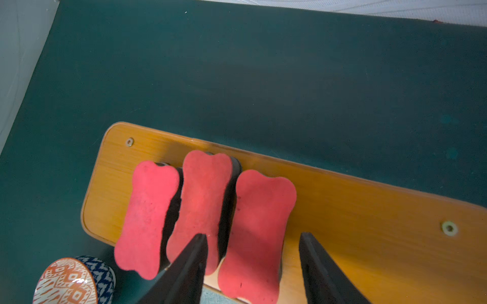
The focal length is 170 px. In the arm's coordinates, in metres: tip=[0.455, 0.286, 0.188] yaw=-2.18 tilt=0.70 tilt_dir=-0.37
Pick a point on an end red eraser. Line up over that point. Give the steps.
End red eraser: at (259, 219)
Going straight down, the gripper lands at: (257, 244)
Error right in the image ≈ 0.002 m
Error up in the image ≈ 0.013 m
Image right, in the arm's axes = (cos(yaw), sin(yaw)) = (cos(-2.18), sin(-2.18)) = (-0.572, -0.820)
Image up, in the arm's axes = (-sin(yaw), cos(yaw)) = (0.820, -0.572)
Move = error right * image right + error up * image up = 0.002 * (-0.572, -0.820) + 0.013 * (0.820, -0.572) = (0.010, -0.009) m
Goal = tip + move = (0.455, 0.286) + (0.010, -0.009) = (0.465, 0.277) m
Length of the move = sqrt(0.010^2 + (-0.009)^2) = 0.013 m
Lined up before the move (within 0.02 m)? 0.013 < 0.02, so yes
